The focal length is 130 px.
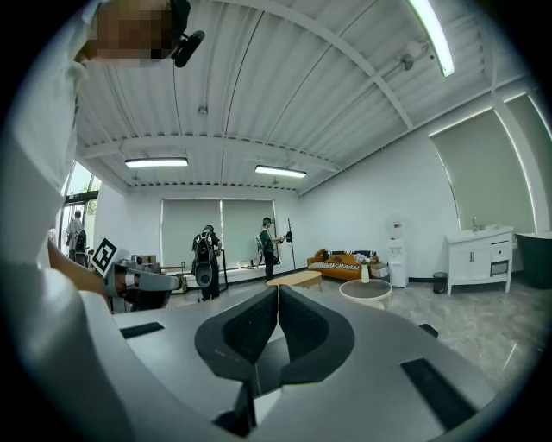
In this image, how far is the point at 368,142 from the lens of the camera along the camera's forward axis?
2.20 m

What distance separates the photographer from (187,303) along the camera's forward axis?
211.1 cm

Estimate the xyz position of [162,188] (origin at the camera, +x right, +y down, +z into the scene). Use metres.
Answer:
(-3.349, -0.965, 2.977)

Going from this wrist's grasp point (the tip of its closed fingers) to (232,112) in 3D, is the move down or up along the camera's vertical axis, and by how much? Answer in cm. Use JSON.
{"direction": "up", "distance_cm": 160.9}

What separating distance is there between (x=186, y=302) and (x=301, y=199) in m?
4.68

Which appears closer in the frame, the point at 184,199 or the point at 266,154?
the point at 266,154

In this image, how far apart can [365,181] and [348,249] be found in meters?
1.75

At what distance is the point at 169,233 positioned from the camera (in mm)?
3053

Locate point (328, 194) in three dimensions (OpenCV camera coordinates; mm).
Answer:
(1504, -818, 3722)

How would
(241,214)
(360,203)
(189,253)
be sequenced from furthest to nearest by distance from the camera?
1. (241,214)
2. (189,253)
3. (360,203)

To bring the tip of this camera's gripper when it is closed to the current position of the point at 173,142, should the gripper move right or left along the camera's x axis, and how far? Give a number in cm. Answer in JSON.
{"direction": "left", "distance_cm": 169.0}

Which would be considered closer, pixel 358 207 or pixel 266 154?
pixel 266 154

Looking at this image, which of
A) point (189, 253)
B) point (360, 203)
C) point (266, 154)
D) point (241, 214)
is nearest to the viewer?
point (266, 154)

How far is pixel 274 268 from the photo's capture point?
13.186 feet

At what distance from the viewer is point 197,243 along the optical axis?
238.1 centimetres

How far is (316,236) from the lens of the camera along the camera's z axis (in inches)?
165.71

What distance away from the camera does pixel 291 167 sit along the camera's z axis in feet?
10.57

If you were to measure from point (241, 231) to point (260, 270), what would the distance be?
135.5 cm

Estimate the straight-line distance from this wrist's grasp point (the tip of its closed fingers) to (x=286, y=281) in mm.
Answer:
2159

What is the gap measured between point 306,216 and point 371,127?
3319 millimetres

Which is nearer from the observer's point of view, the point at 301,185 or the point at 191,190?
the point at 191,190

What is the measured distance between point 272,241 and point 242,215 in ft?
4.86

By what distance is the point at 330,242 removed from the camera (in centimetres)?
370.4

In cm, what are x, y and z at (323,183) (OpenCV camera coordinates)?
(140.8, -120.7, 387.2)

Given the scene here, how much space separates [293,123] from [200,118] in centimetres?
144.3

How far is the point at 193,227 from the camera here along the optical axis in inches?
133.82

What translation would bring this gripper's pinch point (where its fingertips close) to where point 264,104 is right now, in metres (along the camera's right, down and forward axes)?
(-0.183, -1.667, 1.325)
